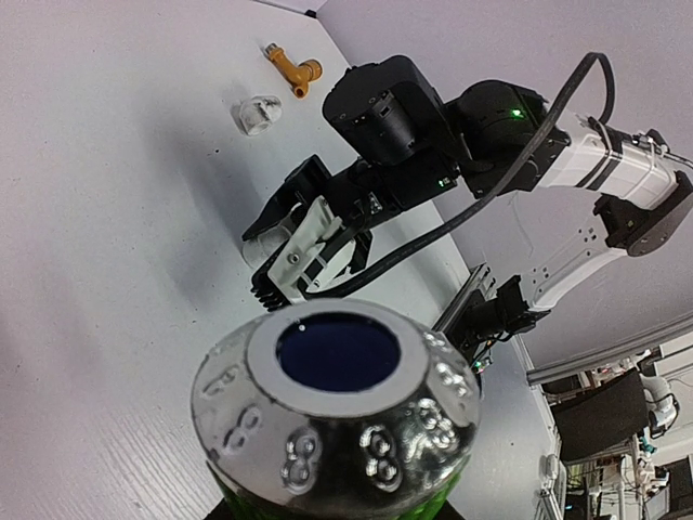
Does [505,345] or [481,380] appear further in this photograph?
[505,345]

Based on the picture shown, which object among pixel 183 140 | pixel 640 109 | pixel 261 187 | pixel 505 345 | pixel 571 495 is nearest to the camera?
pixel 183 140

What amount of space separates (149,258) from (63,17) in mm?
329

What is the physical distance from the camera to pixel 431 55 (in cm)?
70.1

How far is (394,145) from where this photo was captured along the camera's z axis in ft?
0.802

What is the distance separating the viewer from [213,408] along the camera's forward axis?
0.201 feet

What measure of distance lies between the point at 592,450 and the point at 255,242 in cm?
168.4

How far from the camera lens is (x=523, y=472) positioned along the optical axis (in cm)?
59.3

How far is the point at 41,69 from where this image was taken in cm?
26.1

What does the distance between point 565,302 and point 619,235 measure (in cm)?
39.4

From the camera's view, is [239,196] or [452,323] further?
[452,323]

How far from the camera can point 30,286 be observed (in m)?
0.210

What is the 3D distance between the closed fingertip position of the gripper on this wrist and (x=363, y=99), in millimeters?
197

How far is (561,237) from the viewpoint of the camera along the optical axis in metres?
0.668

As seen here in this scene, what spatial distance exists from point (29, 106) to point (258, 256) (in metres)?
0.280

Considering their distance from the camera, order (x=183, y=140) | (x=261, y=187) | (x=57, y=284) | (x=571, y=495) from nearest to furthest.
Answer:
(x=57, y=284), (x=183, y=140), (x=261, y=187), (x=571, y=495)

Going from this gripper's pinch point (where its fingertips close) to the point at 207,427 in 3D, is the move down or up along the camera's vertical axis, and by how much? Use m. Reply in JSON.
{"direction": "up", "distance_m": 0.020}

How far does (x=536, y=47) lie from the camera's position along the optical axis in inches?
22.73

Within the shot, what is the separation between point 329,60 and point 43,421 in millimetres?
769

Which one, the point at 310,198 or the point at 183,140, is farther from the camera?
the point at 183,140

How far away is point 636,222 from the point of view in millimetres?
329

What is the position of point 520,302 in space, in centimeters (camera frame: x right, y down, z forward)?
(29.3, 7.9, 53.9)

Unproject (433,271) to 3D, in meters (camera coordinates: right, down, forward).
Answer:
(0.172, 0.032, 0.645)

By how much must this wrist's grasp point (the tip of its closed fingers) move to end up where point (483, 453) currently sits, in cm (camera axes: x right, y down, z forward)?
(24.1, 27.8, 42.2)

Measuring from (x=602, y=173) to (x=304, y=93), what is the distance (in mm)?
451

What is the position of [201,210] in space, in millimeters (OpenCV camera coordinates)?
(-137, -43, 353)

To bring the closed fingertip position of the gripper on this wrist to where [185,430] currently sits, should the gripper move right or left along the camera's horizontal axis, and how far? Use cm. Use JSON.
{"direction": "left", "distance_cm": 12.2}
